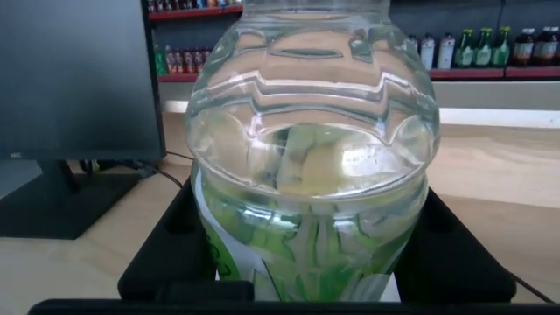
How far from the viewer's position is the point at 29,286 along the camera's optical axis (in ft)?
1.167

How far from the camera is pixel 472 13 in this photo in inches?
56.99

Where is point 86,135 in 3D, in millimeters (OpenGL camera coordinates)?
(-284, 33, -422)

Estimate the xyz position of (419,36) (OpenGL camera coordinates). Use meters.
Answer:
(0.771, 0.662, -1.549)

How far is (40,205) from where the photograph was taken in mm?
501

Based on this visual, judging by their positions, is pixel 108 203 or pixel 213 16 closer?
pixel 108 203

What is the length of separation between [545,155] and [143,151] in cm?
55.5

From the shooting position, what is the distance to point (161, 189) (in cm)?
52.9

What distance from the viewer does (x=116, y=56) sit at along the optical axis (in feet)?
1.255

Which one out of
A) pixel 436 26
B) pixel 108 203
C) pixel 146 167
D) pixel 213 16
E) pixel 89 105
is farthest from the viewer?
pixel 213 16

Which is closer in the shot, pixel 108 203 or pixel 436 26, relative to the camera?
pixel 108 203

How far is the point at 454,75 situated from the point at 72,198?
5.475ft

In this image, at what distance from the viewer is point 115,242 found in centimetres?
41.2

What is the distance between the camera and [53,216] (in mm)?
467

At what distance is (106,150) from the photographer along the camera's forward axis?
1.383 feet

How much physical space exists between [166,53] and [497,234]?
5.554 ft

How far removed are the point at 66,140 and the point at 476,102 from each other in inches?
21.66

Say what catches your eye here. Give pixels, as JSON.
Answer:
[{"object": "bottle", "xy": [311, 175]}]
